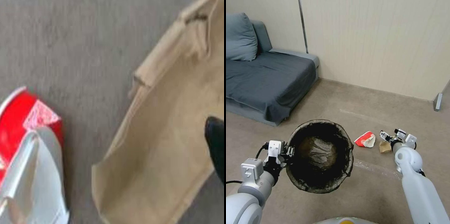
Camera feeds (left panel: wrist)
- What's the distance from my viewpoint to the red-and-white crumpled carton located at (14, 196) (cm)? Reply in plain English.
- In this image, the depth of the red-and-white crumpled carton located at (14, 196) is roughly 26 centimeters.
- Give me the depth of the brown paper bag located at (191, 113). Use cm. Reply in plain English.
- The brown paper bag located at (191, 113) sits 27 centimeters from the camera.
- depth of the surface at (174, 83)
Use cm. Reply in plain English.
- The z-distance from the camera to the surface at (174, 83) is 27 centimeters.
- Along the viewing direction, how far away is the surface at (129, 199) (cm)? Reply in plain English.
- The camera sees the surface at (129, 199) at a depth of 25 centimeters.
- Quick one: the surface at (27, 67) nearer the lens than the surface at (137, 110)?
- no
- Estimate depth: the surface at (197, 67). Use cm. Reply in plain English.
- In this image, the depth of the surface at (197, 67) is roughly 27 centimeters.
